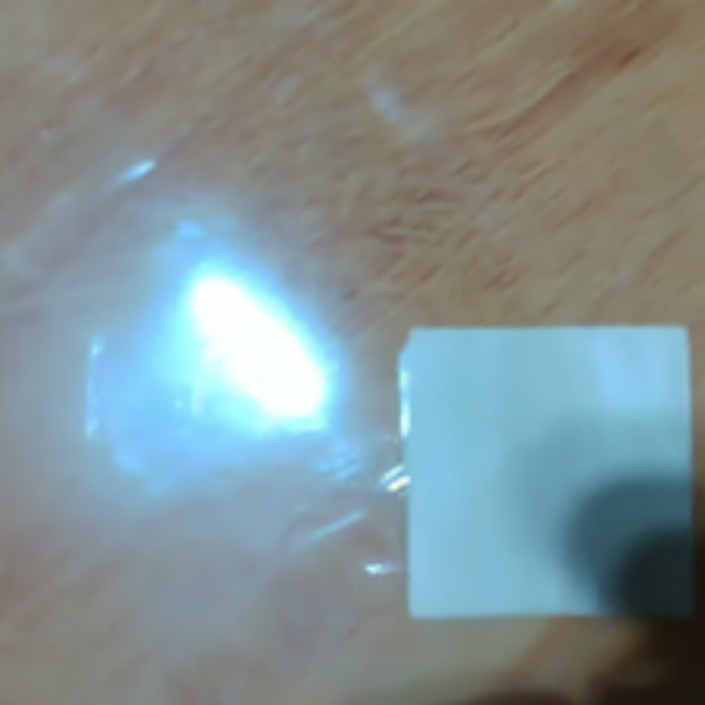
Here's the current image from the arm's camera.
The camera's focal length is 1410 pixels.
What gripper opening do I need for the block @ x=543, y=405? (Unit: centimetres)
4.8cm
